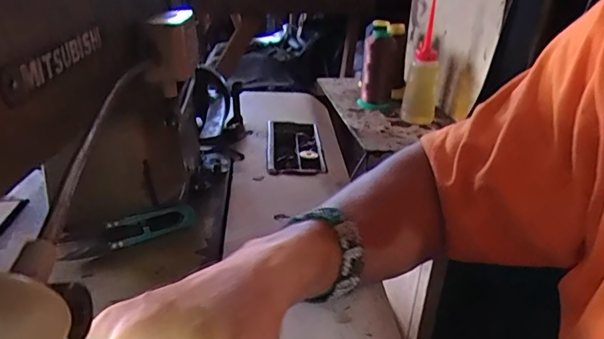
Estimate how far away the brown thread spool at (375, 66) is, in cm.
81.0
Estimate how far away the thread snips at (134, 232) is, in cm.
37.5
